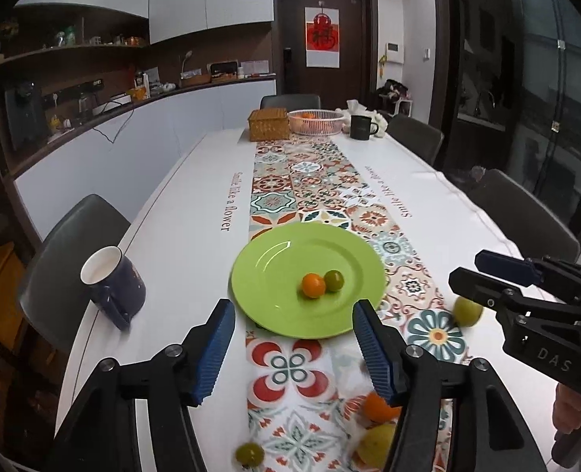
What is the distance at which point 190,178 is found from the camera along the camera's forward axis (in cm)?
66.7

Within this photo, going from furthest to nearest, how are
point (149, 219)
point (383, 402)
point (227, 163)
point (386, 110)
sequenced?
1. point (386, 110)
2. point (227, 163)
3. point (149, 219)
4. point (383, 402)

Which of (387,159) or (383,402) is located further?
(387,159)

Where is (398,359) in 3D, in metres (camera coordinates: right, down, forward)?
(0.039, 0.044, 0.073)

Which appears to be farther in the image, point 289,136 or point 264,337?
point 289,136

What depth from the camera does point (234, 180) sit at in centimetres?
62.7

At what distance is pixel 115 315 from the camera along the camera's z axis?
0.25 meters

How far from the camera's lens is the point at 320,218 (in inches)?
18.78

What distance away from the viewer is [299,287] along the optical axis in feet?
1.10

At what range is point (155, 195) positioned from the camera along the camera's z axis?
59.8 centimetres

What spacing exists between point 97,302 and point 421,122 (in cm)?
111.7

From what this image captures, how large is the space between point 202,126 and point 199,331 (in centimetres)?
206.7

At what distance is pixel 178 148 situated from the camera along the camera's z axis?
6.031 feet

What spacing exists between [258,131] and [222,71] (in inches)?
53.95

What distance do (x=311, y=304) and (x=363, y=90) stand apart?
2.48m

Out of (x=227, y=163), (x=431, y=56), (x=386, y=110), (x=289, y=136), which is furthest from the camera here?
(x=386, y=110)

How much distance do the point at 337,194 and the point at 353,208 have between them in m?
0.07

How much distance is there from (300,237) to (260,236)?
6.6 cm

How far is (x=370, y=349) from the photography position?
0.295 ft

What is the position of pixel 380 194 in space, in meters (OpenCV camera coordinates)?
(0.214, -0.100, 0.549)

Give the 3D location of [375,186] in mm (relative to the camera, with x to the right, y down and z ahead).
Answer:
(216, -127, 586)

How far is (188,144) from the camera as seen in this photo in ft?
6.09

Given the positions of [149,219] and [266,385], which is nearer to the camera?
[266,385]
